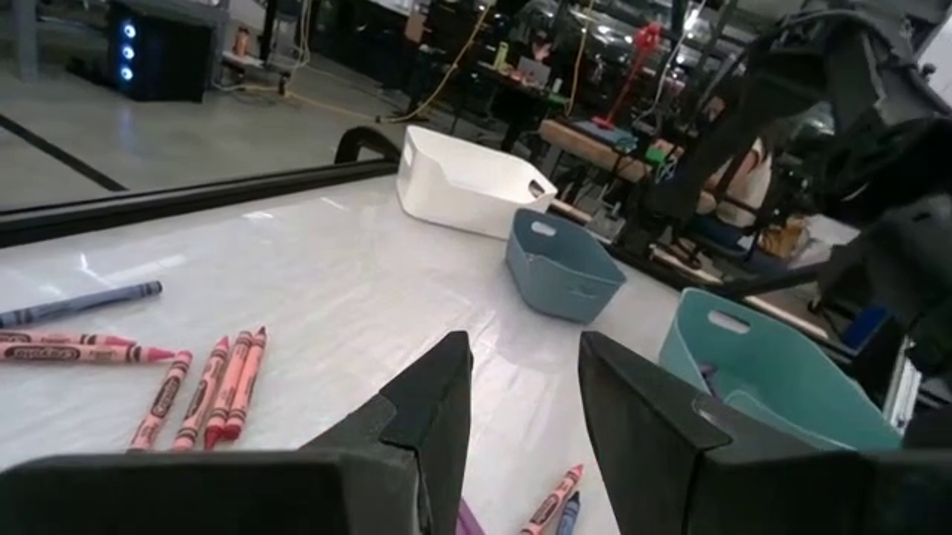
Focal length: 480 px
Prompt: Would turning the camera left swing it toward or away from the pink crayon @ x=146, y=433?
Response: toward

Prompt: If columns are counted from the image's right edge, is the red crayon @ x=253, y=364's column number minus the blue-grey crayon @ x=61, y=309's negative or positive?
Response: negative

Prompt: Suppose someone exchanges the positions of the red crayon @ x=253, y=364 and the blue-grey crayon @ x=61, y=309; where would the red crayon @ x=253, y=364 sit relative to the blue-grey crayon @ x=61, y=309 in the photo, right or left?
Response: left

